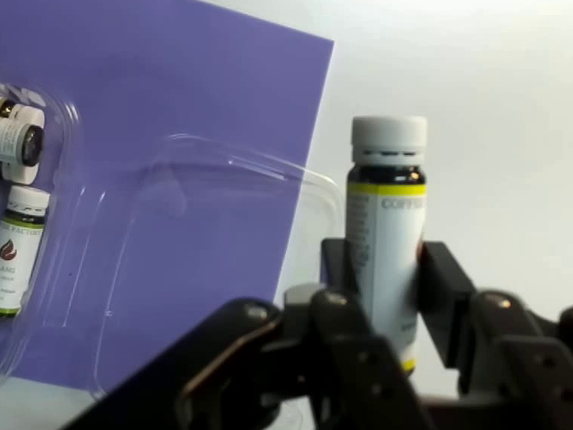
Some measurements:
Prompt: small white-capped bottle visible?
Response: Yes

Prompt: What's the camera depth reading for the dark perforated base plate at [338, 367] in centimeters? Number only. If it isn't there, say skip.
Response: skip

